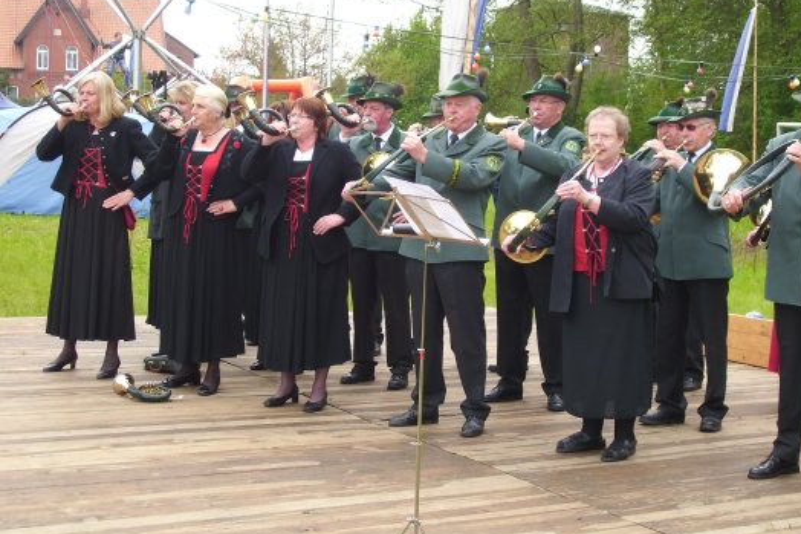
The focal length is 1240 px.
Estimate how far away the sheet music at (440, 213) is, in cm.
471.9
